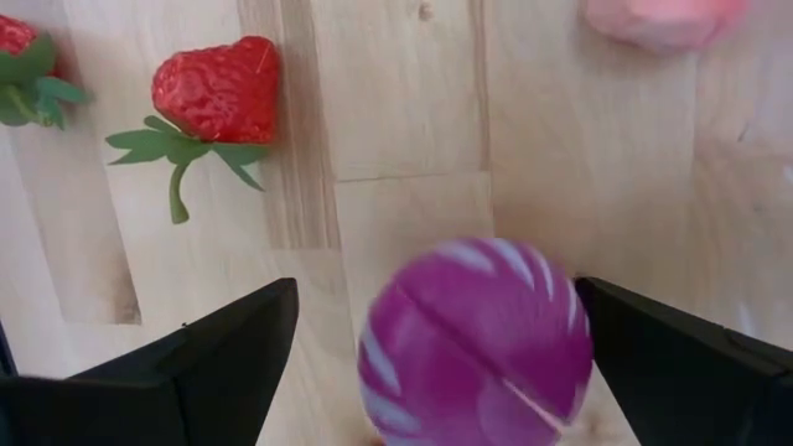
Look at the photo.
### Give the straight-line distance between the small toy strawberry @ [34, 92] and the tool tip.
14.8 cm

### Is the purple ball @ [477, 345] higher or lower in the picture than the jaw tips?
Lower

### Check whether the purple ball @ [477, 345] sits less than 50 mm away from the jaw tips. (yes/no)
Yes

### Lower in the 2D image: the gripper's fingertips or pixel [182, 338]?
Pixel [182, 338]

